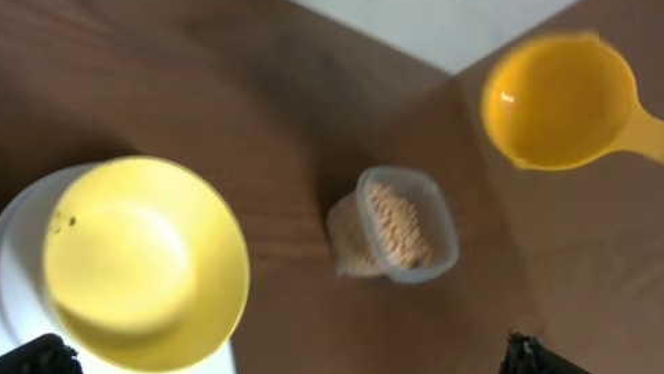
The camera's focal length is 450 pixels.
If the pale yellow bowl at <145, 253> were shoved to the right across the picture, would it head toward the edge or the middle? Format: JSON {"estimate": "the middle"}
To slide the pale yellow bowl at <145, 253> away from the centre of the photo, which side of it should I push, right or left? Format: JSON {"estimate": "right"}
